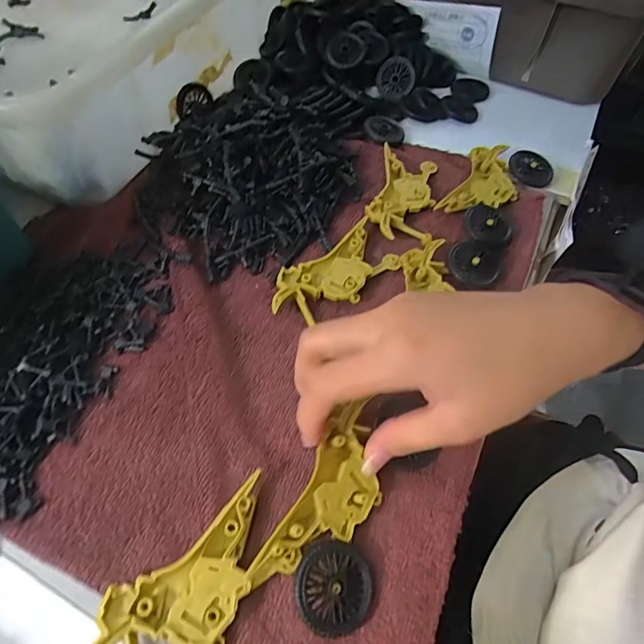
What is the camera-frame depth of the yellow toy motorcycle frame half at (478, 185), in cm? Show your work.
Edge pixels: (438, 201), (514, 201)
Real size across the view ~ 6.1 cm
Size in pixels = 514 - 438 = 76 px
Focal length ~ 440 px
Depth = focal length * real size / size in pixels = 440 * 6.1 / 76 = 35.3 cm
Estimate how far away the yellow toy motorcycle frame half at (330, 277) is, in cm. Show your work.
Edge pixels: (367, 215), (273, 313)
Real size across the view ~ 9.5 cm
Size in pixels = sqrt((367 - 273)**2 + (313 - 215)**2) = 136 px
Depth = focal length * real size / size in pixels = 440 * 9.5 / 136 = 30.7 cm
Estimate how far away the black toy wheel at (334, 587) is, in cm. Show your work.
Edge pixels: (329, 536), (329, 638)
Real size across the view ~ 4.8 cm
Size in pixels = 638 - 536 = 102 px
Depth = focal length * real size / size in pixels = 440 * 4.8 / 102 = 20.7 cm
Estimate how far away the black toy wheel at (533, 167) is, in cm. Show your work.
Edge pixels: (508, 169), (553, 169)
Real size across the view ~ 3.8 cm
Size in pixels = 553 - 508 = 45 px
Depth = focal length * real size / size in pixels = 440 * 3.8 / 45 = 37.2 cm
